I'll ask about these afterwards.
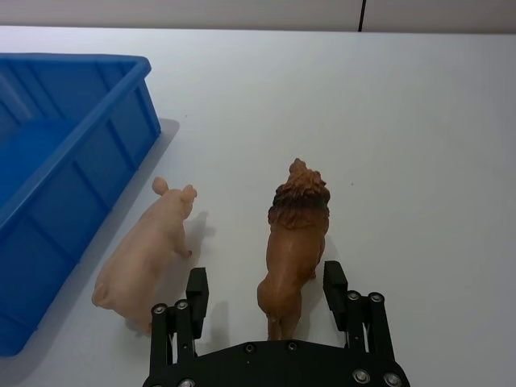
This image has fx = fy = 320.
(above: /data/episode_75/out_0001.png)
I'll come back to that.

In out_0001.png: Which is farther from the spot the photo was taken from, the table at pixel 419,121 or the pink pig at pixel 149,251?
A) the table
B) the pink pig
A) the table

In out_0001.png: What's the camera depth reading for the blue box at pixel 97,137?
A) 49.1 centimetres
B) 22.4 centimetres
B) 22.4 centimetres

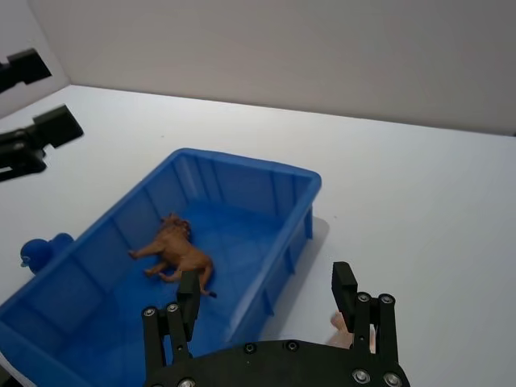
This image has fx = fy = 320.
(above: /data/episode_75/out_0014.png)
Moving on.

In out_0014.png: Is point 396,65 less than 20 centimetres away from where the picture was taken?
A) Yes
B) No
B) No

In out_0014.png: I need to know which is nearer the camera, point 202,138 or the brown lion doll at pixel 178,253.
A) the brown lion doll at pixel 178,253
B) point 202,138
A) the brown lion doll at pixel 178,253

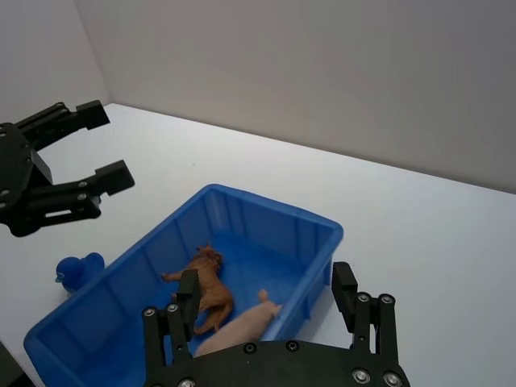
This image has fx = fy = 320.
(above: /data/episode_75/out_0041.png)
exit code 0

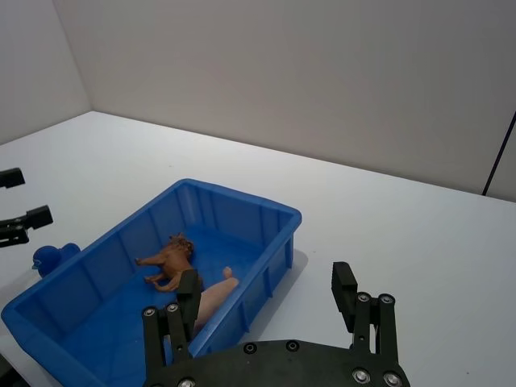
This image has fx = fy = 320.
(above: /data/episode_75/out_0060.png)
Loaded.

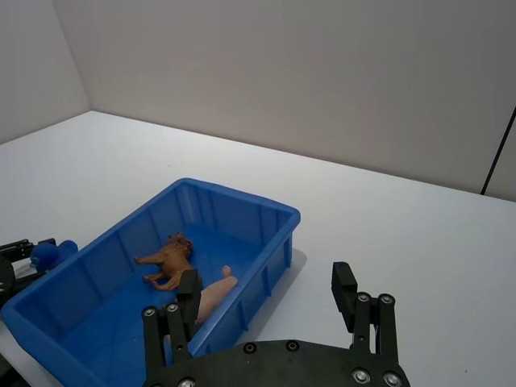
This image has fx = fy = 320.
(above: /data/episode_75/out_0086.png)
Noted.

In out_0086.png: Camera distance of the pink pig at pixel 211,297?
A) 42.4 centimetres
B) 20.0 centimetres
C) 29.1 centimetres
C) 29.1 centimetres

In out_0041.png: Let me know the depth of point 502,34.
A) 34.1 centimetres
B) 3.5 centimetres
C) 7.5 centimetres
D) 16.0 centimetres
A) 34.1 centimetres

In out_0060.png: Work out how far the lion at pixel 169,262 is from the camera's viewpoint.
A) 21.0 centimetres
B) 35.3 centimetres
B) 35.3 centimetres

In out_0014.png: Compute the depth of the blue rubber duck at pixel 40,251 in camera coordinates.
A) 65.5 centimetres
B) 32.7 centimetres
B) 32.7 centimetres

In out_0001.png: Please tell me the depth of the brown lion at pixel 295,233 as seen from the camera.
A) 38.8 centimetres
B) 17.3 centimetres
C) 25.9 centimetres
B) 17.3 centimetres

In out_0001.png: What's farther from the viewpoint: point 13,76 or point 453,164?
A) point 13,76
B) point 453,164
A) point 13,76

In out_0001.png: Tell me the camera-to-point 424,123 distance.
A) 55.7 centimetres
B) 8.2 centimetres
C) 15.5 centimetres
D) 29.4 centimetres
D) 29.4 centimetres

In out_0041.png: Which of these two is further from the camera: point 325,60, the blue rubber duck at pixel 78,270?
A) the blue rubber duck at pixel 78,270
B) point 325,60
B) point 325,60

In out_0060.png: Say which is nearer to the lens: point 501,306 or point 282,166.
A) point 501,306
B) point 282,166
A) point 501,306

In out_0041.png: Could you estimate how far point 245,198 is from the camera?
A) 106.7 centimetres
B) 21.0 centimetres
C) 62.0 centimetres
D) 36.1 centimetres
D) 36.1 centimetres

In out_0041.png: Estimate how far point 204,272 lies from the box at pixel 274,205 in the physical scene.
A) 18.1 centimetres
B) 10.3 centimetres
B) 10.3 centimetres

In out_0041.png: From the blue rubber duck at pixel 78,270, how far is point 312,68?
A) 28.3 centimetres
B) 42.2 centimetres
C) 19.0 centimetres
B) 42.2 centimetres

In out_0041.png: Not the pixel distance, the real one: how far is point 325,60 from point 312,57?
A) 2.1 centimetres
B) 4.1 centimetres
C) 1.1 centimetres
A) 2.1 centimetres

